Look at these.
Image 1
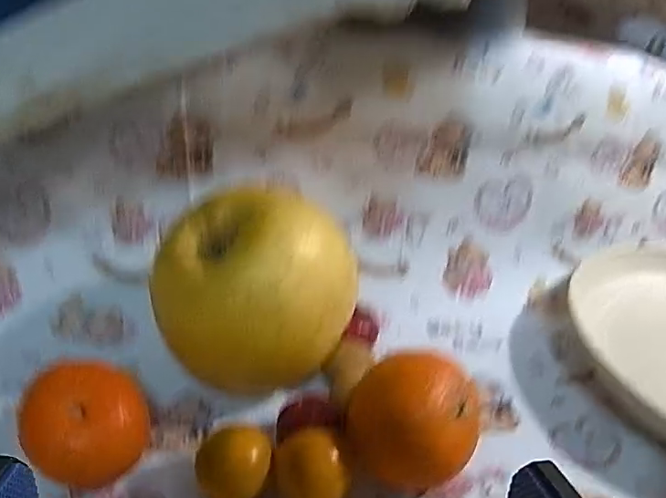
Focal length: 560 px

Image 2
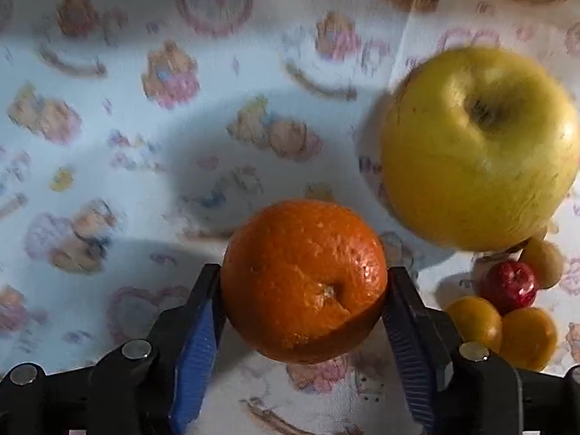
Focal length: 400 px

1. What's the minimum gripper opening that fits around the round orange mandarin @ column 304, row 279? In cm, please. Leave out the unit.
4.5
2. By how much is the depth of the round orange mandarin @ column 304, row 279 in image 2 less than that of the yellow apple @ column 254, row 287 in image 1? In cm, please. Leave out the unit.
10.2
